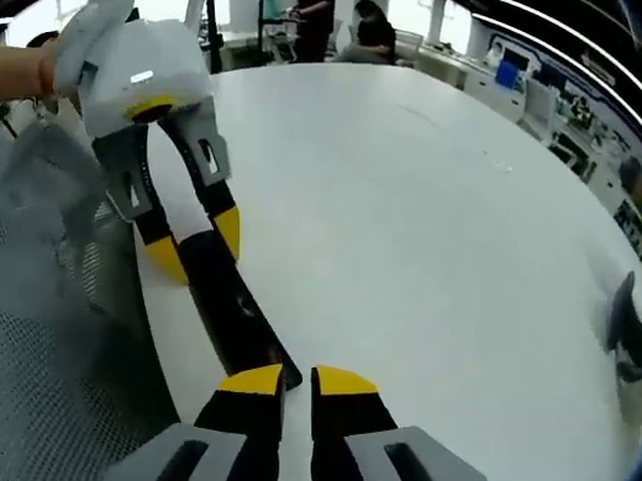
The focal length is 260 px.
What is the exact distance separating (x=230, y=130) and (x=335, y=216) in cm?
24.0

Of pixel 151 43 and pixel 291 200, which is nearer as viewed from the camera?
pixel 151 43

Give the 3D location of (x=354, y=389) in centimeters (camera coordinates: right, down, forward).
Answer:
(1.3, 5.0, 7.8)

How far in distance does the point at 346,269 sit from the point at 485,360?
0.493 feet

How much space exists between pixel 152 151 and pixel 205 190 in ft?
0.820

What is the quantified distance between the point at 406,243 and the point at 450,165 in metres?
0.207

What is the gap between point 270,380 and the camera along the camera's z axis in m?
0.084

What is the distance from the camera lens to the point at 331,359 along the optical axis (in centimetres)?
16.8

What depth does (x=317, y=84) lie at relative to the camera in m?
0.566

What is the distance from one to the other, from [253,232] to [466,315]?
0.208m

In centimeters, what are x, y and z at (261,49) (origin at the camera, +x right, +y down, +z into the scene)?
(-41.3, -144.7, 154.7)

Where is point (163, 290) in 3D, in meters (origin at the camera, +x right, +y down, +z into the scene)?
(-0.127, 0.042, 0.182)

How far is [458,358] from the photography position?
0.173 m

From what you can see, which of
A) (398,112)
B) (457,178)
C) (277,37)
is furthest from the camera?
(277,37)

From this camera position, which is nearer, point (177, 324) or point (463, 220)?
point (177, 324)

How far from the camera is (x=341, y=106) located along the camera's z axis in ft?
1.535

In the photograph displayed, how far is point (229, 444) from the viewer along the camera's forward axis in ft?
0.153

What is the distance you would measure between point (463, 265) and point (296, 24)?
2.355 m

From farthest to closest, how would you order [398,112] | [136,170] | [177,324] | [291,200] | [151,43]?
[398,112] > [291,200] > [177,324] > [136,170] > [151,43]

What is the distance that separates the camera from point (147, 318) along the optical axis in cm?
16.8

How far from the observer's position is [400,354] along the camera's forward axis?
174mm

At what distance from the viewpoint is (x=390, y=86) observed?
637mm

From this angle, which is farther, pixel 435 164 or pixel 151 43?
pixel 435 164
